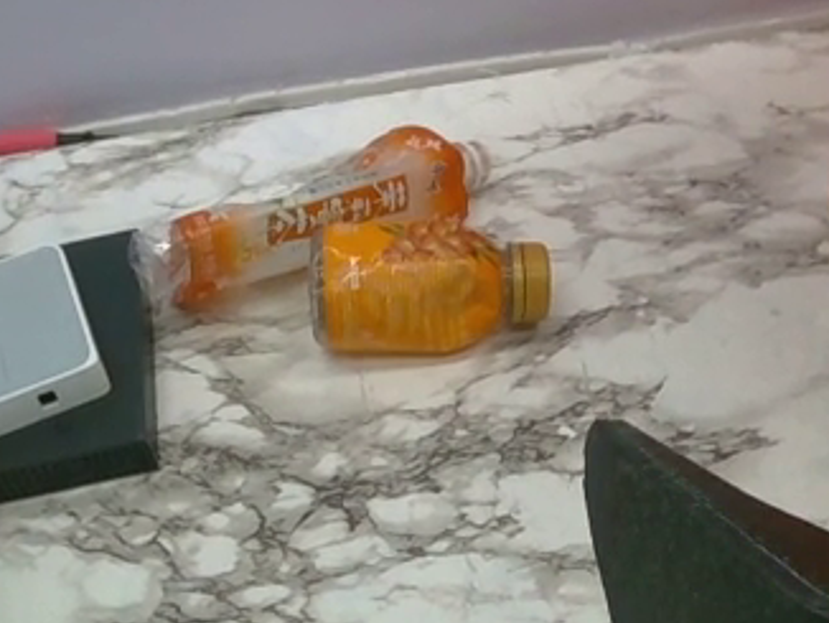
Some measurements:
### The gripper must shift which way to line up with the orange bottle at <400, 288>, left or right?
right

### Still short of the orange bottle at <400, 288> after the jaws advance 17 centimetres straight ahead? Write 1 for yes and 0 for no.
1

